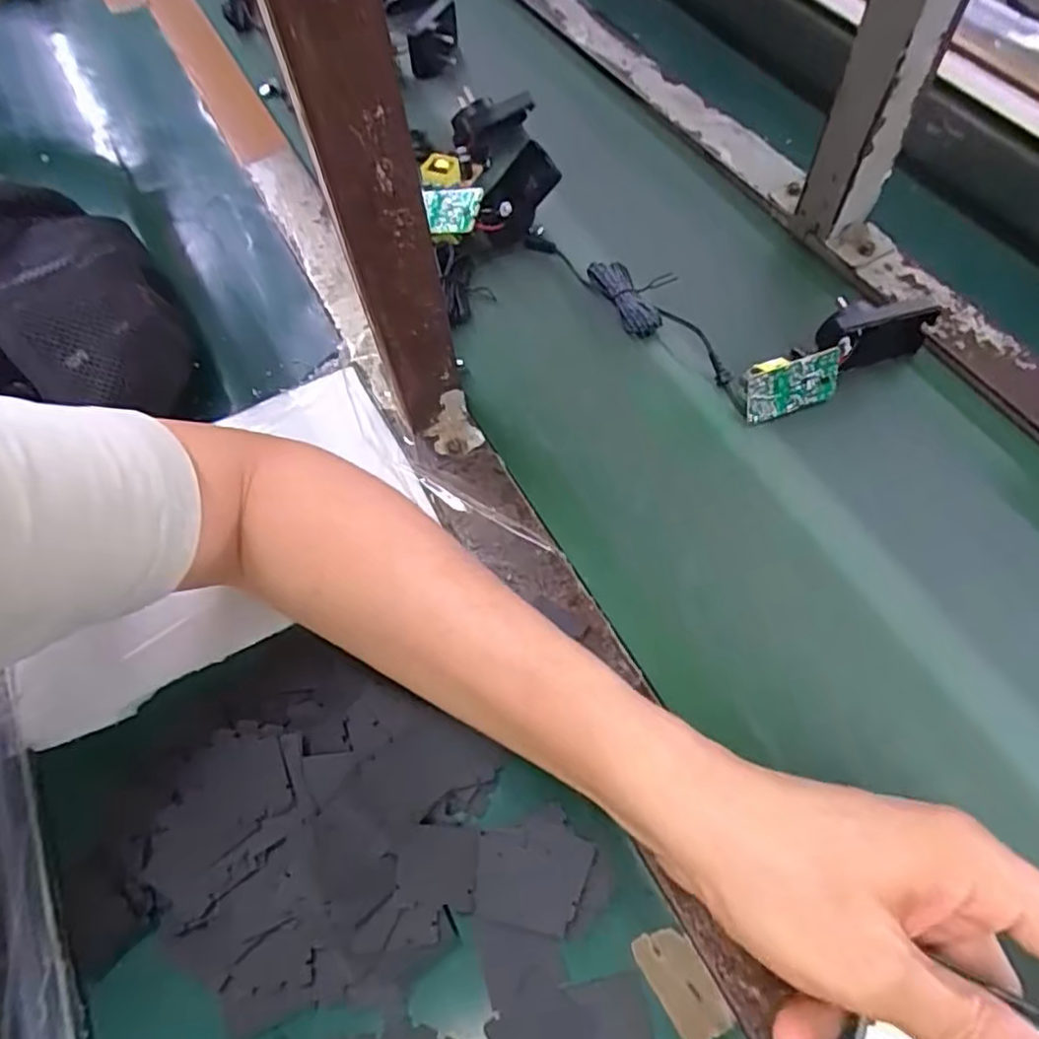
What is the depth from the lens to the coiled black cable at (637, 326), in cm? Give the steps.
Edges: (523, 240), (739, 390)
Real size parallel to the image plane ~ 19.0 cm
Size in pixels = sqrt((739 - 523)**2 + (390 - 240)**2) = 263 px
Focal length ~ 670 px
Depth = focal length * real size / size in pixels = 670 * 19.0 / 263 = 48.4 cm
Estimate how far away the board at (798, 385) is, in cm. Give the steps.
Edges: (744, 397), (839, 369)
Real size parallel to the image plane ~ 6.4 cm
Size in pixels = sqrt((839 - 744)**2 + (397 - 369)**2) = 99 px
Depth = focal length * real size / size in pixels = 670 * 6.4 / 99 = 43.3 cm
